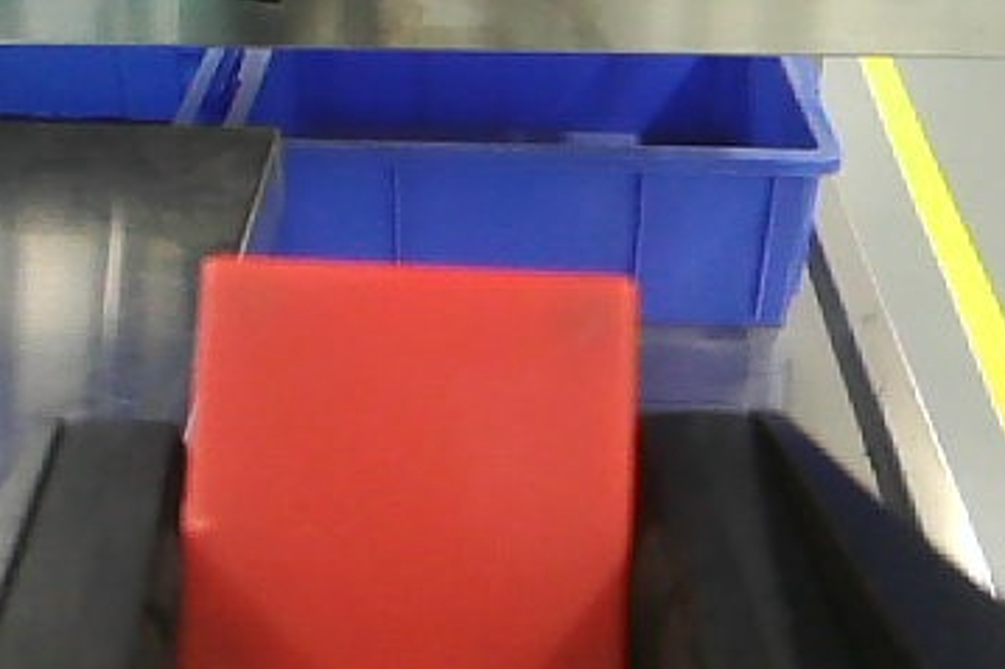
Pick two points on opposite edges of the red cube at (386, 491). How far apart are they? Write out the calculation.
Actual size ≈ 3.3 cm
Opposite edges: (187, 482), (632, 504)
Size in pixels = √((632 − 187)² + (504 − 482)²) = 446 px
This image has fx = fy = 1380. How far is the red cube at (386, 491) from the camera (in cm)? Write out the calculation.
Depth = focal length × actual size ÷ size in pixels = 1380 × 3.3 ÷ 446 = 10.2 cm
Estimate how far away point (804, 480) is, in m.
0.098
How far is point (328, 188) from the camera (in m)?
1.087
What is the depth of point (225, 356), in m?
0.106
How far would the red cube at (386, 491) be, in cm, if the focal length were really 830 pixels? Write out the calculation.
Depth = focal length × actual size ÷ size in pixels = 830 × 3.3 ÷ 446 = 6.1 cm
